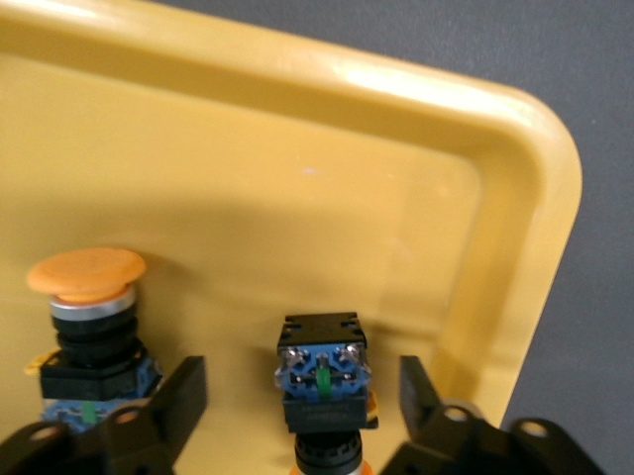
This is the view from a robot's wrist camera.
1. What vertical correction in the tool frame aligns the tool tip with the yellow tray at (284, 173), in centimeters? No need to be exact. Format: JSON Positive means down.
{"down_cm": -9}
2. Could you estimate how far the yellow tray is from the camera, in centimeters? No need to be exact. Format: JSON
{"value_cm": 16}
